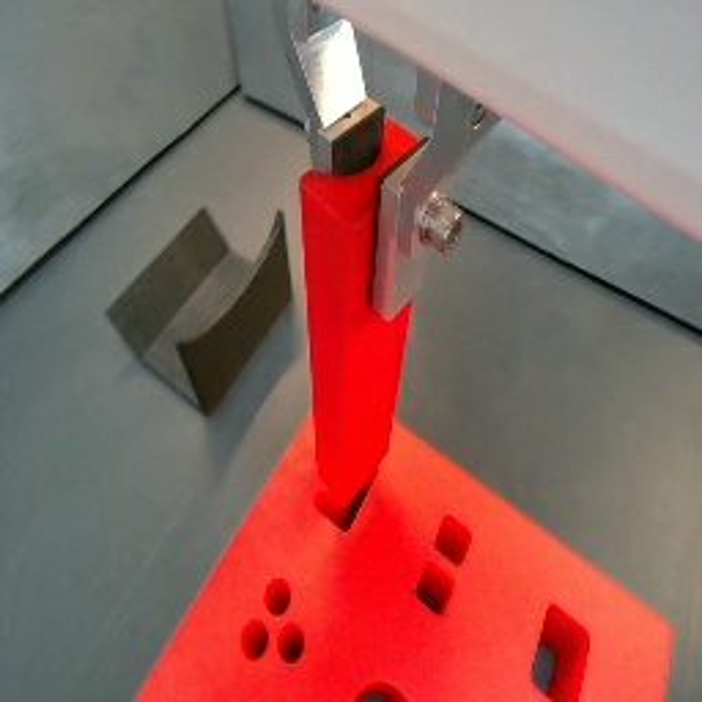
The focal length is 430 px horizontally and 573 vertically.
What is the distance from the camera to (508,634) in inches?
9.04

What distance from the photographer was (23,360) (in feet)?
1.223

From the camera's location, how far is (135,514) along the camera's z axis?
312 millimetres

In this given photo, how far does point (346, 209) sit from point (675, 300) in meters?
0.397

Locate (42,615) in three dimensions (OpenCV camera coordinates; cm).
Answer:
(-19.9, 13.0, 28.1)

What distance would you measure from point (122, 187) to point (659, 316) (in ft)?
1.825

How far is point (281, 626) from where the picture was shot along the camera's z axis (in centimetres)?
23.2

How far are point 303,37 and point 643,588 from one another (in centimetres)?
33.0

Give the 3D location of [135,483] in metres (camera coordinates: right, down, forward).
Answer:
(-0.156, 0.074, 0.322)

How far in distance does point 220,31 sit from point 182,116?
0.096 meters

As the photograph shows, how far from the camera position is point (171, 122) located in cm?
50.5

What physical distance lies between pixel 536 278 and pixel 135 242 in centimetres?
40.1

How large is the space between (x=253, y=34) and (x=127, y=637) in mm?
486

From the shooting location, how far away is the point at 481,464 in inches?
12.91

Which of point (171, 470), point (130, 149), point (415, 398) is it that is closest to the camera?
point (171, 470)

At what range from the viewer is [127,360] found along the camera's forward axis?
0.372 metres

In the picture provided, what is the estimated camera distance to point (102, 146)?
1.495 feet

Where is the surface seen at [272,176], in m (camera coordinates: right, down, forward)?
(-0.079, -0.150, 0.484)

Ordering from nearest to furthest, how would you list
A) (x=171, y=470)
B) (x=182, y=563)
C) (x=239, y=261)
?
(x=182, y=563) < (x=171, y=470) < (x=239, y=261)

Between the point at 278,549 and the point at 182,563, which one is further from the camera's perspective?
the point at 182,563

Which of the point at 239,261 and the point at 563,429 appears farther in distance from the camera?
the point at 239,261

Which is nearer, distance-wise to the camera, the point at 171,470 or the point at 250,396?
the point at 171,470

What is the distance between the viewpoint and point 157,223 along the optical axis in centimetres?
45.1
